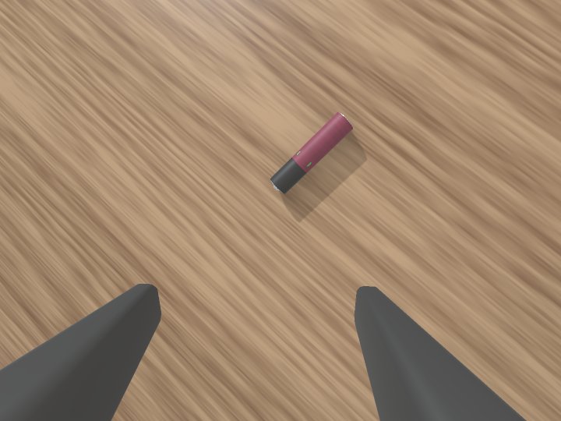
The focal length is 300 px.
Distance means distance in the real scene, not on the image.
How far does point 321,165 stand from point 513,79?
88 millimetres

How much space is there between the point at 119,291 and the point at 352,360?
5.24 inches

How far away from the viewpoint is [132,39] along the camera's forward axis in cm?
16.5

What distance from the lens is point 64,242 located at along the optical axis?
180mm

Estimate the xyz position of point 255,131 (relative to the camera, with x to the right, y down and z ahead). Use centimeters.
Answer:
(-1.2, -4.0, 15.3)

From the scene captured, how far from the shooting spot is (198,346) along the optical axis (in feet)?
0.54

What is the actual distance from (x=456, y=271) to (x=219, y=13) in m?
0.17

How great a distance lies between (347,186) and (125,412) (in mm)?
181

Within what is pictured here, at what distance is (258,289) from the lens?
6.12 inches

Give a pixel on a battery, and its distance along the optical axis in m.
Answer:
(312, 153), 0.137 m

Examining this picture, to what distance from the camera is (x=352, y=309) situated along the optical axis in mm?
146

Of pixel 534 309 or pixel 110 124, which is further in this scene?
pixel 110 124

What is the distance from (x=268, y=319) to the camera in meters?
0.15

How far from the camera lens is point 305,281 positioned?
15.0 centimetres

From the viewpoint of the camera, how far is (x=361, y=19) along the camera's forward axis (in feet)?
0.46

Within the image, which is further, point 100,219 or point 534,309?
point 100,219

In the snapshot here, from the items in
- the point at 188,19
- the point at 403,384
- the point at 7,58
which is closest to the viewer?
the point at 403,384

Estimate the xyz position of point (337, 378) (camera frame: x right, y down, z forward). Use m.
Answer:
(0.028, 0.083, 0.149)
